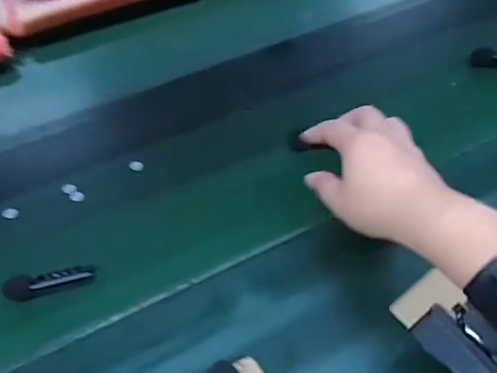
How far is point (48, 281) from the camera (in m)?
0.411
